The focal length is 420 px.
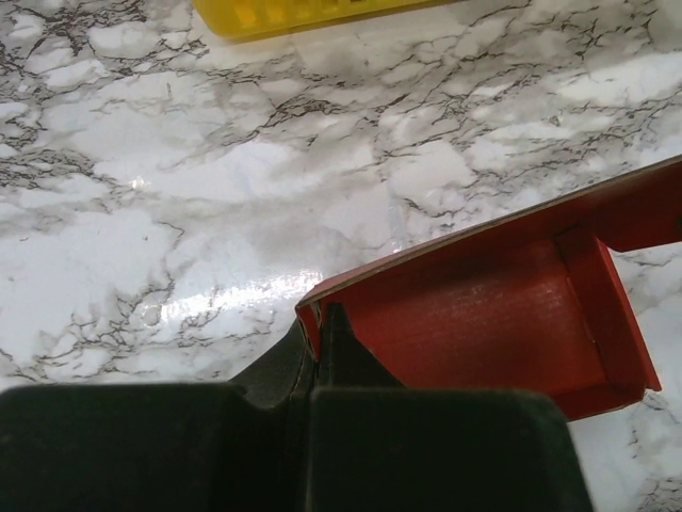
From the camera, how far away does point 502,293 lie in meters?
0.202

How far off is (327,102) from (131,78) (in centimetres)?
11.1

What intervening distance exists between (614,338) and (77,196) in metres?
0.274

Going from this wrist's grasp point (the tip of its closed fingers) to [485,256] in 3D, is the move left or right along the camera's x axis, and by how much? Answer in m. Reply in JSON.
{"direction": "right", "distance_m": 0.076}

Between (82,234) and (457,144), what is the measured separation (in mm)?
205

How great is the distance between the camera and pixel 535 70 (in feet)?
0.750

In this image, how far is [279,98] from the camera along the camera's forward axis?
0.747ft

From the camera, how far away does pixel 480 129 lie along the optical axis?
224 millimetres

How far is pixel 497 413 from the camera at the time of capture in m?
0.033

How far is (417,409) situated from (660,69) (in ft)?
0.931

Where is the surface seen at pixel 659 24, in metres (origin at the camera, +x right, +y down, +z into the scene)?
(0.177, -0.133, 0.232)

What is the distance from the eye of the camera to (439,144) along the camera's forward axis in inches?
8.79

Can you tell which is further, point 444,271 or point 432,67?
point 432,67

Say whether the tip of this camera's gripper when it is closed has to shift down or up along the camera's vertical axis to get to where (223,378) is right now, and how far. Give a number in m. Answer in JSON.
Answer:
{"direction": "down", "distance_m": 0.040}

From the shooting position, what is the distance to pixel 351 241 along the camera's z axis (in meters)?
0.216

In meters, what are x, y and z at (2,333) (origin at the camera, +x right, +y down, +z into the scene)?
(-0.175, 0.037, 0.212)

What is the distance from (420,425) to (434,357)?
177 millimetres

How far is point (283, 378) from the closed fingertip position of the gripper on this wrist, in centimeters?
6.7

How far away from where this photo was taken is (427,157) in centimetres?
22.2

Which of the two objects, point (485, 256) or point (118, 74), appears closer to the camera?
point (485, 256)

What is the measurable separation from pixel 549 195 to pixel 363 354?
0.558 feet

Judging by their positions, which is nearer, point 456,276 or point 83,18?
point 456,276

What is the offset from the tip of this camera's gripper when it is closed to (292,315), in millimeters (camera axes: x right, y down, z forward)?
(-20, 9, 62)

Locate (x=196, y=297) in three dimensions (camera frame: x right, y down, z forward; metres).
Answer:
(-0.075, 0.018, 0.213)

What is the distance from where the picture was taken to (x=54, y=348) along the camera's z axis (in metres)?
0.210
